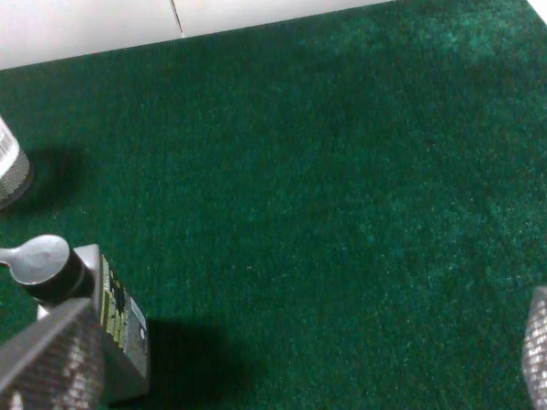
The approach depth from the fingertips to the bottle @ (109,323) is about 18 cm.
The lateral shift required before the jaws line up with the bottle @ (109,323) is 11 cm left.
